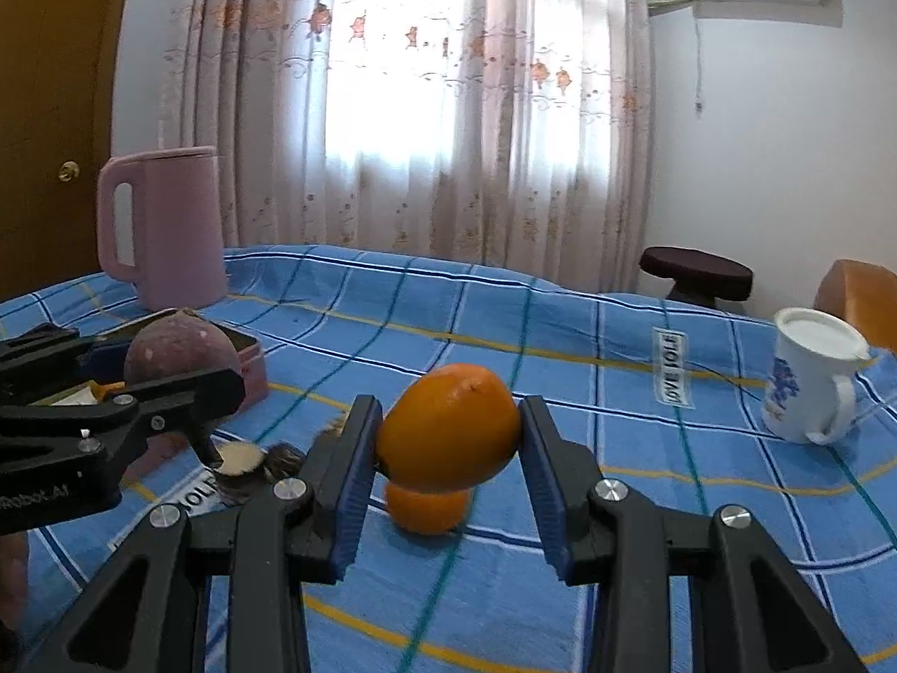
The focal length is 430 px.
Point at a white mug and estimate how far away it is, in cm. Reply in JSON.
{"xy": [793, 415], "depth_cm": 26.7}
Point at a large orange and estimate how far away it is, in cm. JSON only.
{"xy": [450, 434], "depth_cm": 10.0}
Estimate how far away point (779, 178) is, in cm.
173.9
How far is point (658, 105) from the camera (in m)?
2.19
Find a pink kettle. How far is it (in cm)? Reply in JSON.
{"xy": [174, 187], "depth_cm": 45.4}
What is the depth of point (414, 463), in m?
0.10
